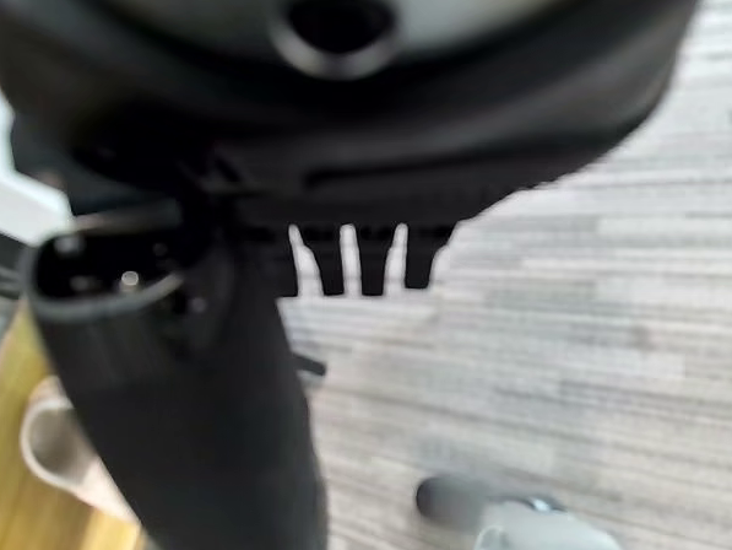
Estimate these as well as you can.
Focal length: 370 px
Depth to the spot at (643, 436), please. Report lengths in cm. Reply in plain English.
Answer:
From where the picture was taken, the spot at (643, 436) is about 45 cm away.
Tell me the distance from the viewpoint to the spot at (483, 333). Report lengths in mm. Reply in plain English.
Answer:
The distance from the camera to the spot at (483, 333) is 574 mm.
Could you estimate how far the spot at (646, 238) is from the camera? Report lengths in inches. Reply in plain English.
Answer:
From where the picture was taken, the spot at (646, 238) is about 21 in away.
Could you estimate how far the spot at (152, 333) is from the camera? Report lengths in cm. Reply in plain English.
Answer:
In camera coordinates, the spot at (152, 333) has a depth of 6 cm.
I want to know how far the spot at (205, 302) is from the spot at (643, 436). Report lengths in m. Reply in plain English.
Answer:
The spot at (205, 302) and the spot at (643, 436) sit about 0.58 m from each other.
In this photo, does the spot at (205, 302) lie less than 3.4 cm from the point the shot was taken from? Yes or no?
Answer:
no
